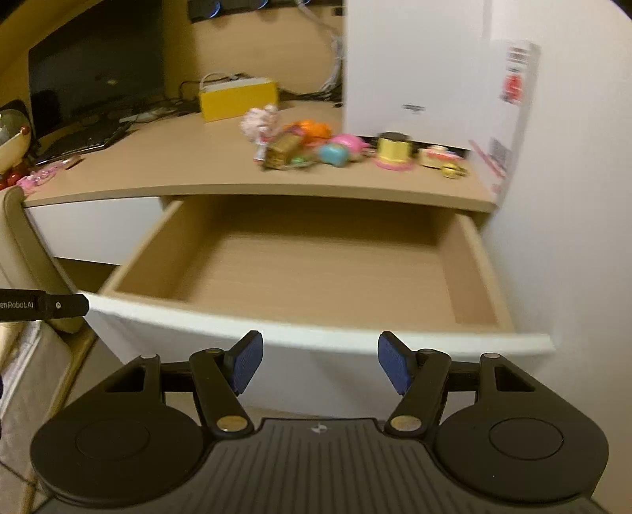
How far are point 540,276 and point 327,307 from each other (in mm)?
250

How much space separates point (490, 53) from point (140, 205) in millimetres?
564

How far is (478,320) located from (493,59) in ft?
1.124

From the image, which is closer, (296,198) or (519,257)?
(519,257)

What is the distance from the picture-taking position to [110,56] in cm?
54.2

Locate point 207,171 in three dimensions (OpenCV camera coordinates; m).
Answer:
(-0.158, -0.135, 0.384)

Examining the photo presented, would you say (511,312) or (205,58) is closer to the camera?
(511,312)

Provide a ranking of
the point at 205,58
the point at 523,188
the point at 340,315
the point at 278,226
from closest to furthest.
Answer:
the point at 523,188
the point at 340,315
the point at 278,226
the point at 205,58

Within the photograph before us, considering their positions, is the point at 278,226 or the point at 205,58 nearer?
the point at 278,226

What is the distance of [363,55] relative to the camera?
1.088ft

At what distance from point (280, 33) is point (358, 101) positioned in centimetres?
49.1

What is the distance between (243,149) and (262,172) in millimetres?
103

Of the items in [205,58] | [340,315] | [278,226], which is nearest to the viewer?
[340,315]

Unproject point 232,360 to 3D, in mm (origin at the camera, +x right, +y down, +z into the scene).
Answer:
(-27, 31, 88)

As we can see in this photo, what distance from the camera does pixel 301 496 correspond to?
37 millimetres

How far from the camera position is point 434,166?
1.227 ft

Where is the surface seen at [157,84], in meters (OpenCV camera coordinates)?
(-0.459, -0.521, 0.626)

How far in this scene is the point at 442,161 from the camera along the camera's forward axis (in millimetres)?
366

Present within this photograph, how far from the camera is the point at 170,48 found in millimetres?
638

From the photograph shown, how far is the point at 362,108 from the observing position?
38.8cm

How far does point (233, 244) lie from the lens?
44.8 cm

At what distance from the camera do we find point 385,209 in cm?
50.7

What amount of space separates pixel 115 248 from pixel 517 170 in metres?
0.640
